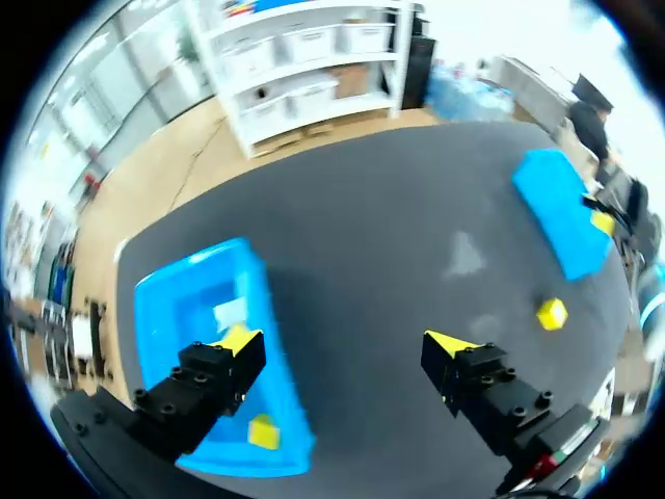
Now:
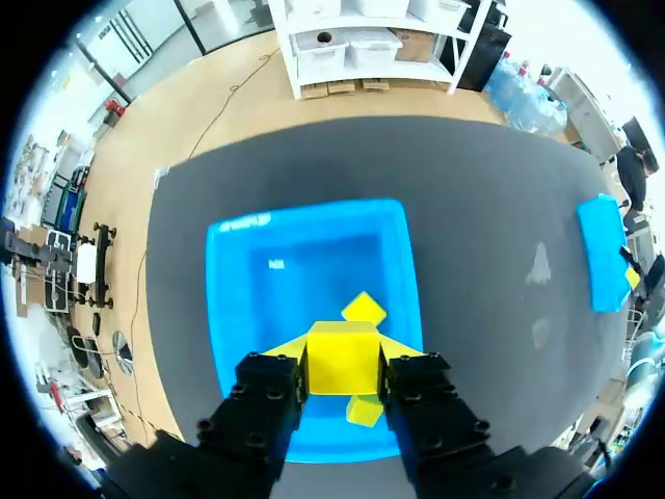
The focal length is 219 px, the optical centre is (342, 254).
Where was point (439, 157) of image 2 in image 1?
[320, 183]
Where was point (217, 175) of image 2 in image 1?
[156, 241]
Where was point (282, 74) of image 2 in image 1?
[233, 135]
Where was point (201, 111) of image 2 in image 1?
[168, 181]
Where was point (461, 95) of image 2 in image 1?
[405, 115]
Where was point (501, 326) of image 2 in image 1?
[419, 334]
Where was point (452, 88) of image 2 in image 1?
[393, 112]
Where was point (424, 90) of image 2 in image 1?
[367, 122]
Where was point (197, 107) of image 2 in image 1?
[165, 177]
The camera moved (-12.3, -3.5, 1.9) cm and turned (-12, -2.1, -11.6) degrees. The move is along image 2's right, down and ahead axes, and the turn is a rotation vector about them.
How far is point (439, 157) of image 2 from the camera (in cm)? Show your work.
Match in image 1: (320, 183)
Lens distortion: too large to triangulate
Depth by eye ≈ 25.2 cm
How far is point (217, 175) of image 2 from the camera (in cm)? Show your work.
Match in image 1: (156, 241)
Lens distortion: too large to triangulate
Depth by eye ≈ 25.0 cm
